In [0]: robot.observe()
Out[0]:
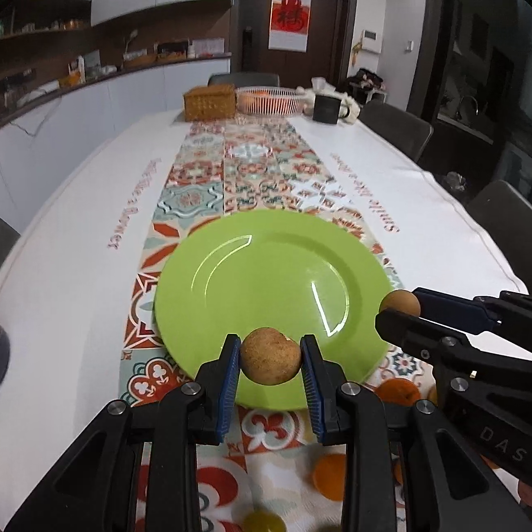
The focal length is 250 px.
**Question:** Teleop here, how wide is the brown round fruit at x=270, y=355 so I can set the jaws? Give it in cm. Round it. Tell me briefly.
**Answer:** Best guess: 3 cm.

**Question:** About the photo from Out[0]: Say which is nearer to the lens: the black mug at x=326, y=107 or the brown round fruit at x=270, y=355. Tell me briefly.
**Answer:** Going with the brown round fruit.

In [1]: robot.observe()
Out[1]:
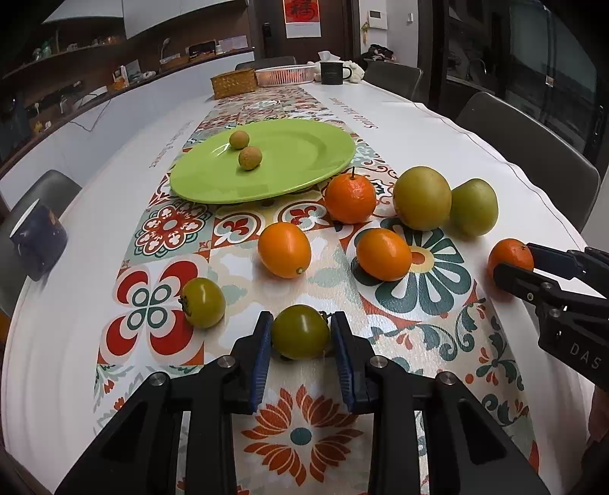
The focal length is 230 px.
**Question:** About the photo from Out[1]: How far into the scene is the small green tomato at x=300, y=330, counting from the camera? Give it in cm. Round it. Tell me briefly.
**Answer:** Roughly 10 cm.

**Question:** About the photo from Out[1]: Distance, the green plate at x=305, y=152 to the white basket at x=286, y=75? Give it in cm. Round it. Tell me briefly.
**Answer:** Looks like 71 cm.

